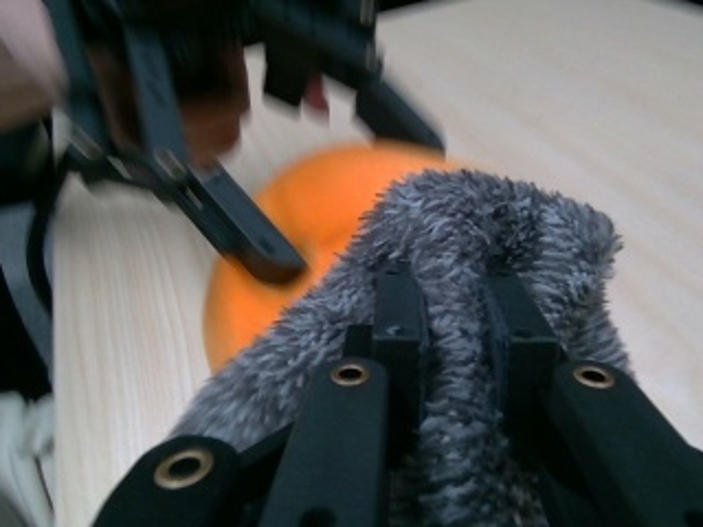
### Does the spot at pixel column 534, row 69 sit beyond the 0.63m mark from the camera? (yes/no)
no

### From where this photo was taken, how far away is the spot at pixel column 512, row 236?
The depth is 0.086m.

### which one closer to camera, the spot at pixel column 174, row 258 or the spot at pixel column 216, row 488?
The spot at pixel column 216, row 488 is in front.

